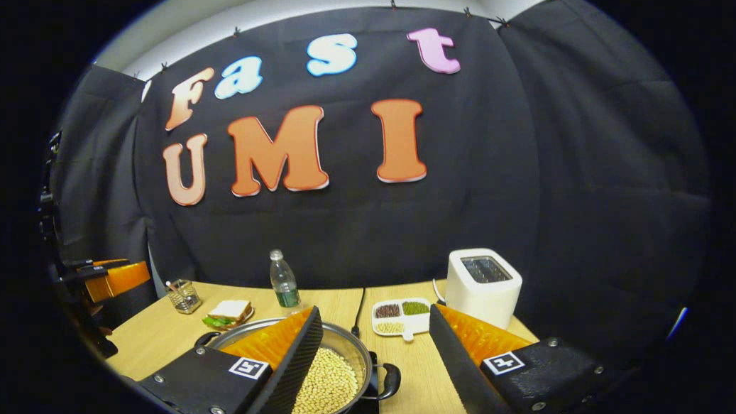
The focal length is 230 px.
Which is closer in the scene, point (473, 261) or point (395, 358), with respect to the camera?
point (395, 358)

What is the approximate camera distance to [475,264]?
1.439ft

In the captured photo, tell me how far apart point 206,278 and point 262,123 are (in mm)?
730

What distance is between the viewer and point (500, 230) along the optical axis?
2.209 feet

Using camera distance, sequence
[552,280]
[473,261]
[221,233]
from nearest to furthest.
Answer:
1. [473,261]
2. [552,280]
3. [221,233]

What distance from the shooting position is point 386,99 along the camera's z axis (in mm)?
614

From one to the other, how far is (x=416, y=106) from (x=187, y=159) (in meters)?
0.82

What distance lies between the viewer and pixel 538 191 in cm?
64.2

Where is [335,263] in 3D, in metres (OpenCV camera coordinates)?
(-0.103, 0.202, 0.714)

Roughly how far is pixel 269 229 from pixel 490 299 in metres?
0.65

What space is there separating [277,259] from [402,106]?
0.57m

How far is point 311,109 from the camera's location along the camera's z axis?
0.62 metres

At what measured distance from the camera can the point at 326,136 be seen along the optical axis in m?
0.64

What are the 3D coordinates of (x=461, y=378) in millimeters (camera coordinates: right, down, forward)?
(39, 78, 64)

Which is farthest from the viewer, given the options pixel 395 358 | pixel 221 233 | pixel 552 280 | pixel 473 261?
pixel 221 233

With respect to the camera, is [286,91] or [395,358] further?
[286,91]

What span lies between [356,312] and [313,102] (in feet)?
2.21

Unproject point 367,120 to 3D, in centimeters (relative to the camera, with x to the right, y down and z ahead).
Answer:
(-0.1, -28.2, 62.8)

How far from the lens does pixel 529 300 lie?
2.153ft

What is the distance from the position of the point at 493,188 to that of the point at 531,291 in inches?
18.26

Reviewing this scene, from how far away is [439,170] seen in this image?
649 mm

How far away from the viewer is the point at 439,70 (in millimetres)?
590
